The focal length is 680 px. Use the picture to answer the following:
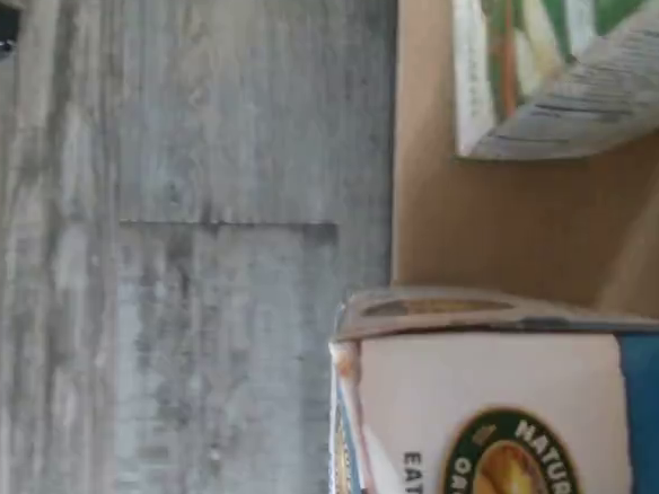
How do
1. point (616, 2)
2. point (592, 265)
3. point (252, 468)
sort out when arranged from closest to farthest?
point (616, 2), point (592, 265), point (252, 468)

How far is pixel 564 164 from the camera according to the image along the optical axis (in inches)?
13.14

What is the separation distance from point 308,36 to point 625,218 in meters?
0.213

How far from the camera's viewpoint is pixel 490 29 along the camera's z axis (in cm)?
25.1

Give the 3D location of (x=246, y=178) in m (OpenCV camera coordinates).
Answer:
(-0.050, -0.041, 0.414)

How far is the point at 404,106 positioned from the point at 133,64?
0.596ft

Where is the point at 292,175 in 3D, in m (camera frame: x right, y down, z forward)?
(-0.022, -0.044, 0.414)

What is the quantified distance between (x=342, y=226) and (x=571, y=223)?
13.6 centimetres

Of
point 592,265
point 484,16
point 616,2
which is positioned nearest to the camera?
point 616,2

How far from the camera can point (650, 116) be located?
0.235 meters

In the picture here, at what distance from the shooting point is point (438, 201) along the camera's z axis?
1.091ft

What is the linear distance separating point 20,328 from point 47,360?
0.082 feet

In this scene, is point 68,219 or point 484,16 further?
point 68,219

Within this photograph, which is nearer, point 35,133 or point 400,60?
point 400,60

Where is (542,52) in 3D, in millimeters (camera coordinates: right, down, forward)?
(62, -57, 199)

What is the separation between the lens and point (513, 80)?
228 mm

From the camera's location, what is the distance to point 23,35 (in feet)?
1.388

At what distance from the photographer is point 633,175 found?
13.21 inches

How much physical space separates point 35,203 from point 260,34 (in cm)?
16.9

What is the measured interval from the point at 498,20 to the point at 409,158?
102 millimetres

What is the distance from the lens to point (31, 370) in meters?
0.411

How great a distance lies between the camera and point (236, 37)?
1.376 feet

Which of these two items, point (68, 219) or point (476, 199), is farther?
point (68, 219)
